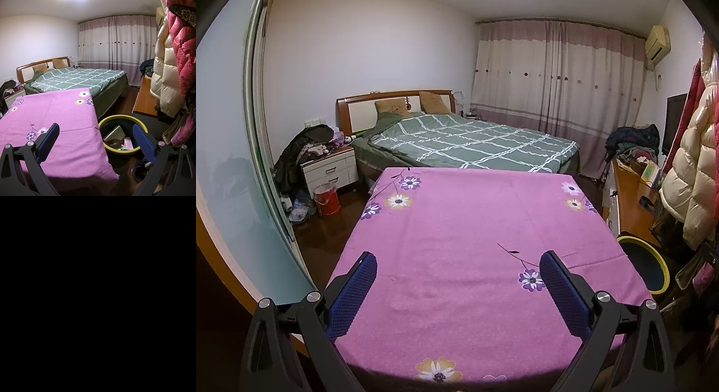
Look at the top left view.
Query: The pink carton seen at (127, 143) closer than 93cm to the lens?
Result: Yes
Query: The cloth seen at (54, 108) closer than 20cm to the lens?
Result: No
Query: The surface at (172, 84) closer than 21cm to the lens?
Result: No
